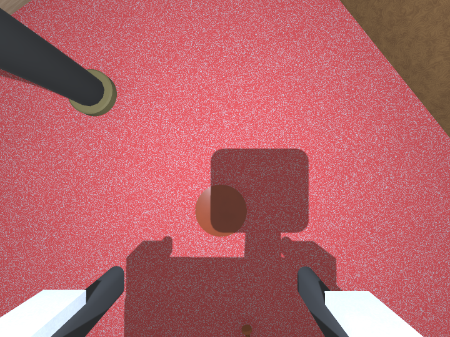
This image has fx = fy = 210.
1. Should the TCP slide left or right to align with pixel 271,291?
right
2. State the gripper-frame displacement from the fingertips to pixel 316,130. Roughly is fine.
right by 19 cm, up by 15 cm and forward by 29 cm
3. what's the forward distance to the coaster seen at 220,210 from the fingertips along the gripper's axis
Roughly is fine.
28 cm
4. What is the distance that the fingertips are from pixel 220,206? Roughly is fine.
28 cm
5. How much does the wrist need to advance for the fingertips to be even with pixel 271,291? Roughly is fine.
28 cm
